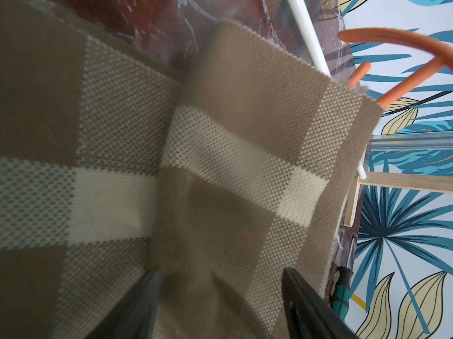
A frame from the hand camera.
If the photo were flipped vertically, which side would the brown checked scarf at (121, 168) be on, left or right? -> left
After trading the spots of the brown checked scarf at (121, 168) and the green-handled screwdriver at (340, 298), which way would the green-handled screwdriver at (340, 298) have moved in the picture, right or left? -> left
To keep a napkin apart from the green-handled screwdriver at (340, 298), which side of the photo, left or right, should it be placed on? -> left
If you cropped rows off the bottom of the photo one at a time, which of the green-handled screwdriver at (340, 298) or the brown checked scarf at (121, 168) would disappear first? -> the green-handled screwdriver
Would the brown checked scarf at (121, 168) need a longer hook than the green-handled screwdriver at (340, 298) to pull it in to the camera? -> no
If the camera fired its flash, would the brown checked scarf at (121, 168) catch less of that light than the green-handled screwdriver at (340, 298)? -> no
